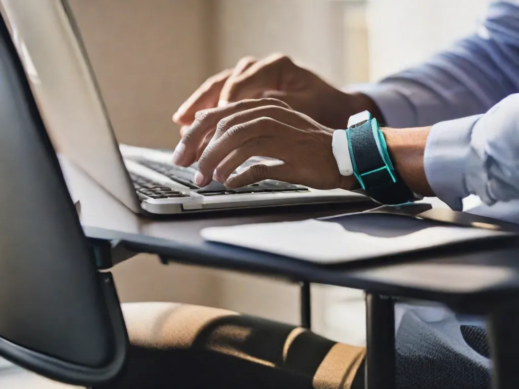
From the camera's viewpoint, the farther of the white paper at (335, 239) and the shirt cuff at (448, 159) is the shirt cuff.
